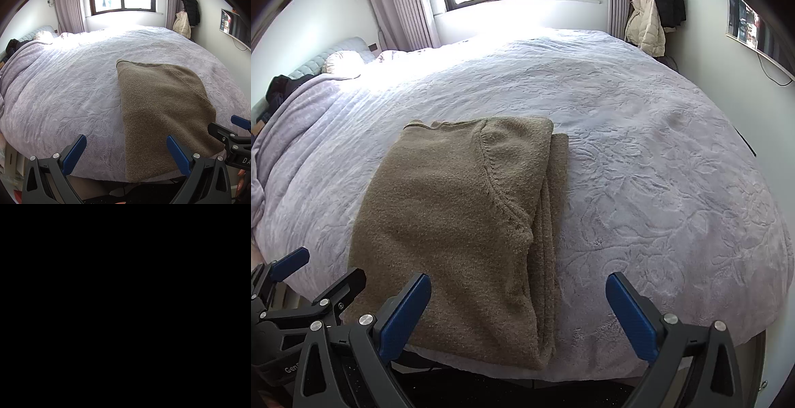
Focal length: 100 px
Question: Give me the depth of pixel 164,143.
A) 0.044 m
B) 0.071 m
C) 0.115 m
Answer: C) 0.115 m

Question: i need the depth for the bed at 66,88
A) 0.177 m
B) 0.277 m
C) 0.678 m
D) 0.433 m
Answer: B) 0.277 m

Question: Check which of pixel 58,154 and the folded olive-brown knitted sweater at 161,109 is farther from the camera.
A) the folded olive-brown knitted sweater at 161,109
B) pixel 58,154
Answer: A) the folded olive-brown knitted sweater at 161,109

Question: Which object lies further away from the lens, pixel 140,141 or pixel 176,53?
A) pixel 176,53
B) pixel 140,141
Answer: A) pixel 176,53

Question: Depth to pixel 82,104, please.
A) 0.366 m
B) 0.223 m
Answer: B) 0.223 m

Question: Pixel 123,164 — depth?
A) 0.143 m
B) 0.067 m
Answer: A) 0.143 m

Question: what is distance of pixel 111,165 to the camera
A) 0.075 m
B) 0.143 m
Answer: B) 0.143 m

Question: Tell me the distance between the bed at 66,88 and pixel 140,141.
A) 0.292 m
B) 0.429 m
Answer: A) 0.292 m

